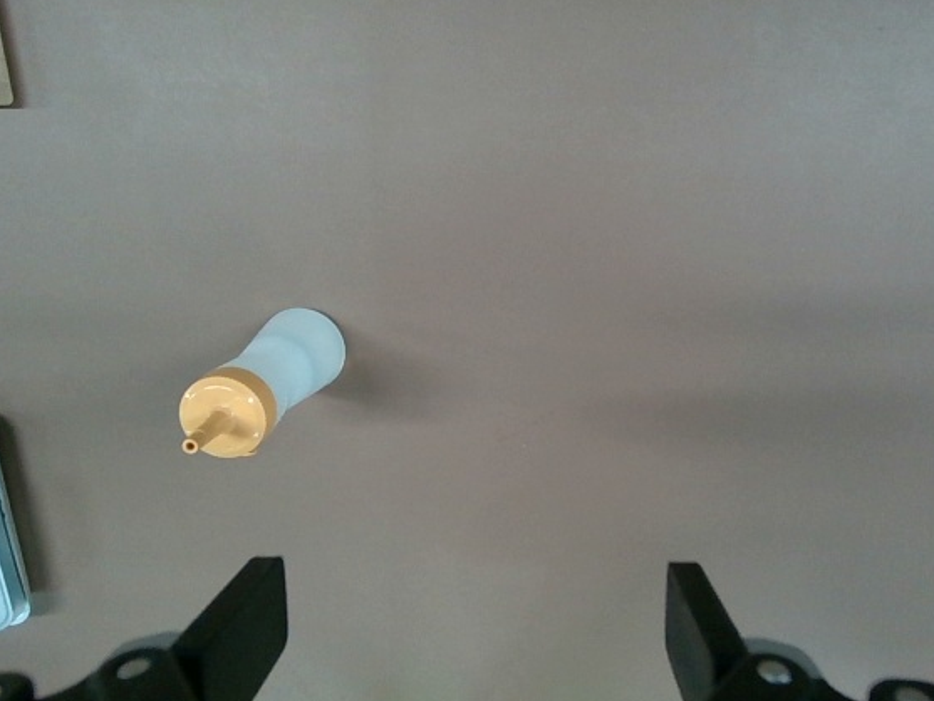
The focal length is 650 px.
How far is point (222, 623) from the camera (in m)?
0.120
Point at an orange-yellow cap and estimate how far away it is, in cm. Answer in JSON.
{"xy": [230, 408], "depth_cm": 38.6}
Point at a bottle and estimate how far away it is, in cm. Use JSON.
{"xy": [294, 358], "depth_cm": 45.6}
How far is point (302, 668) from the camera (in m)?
0.626
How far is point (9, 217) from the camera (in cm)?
51.4
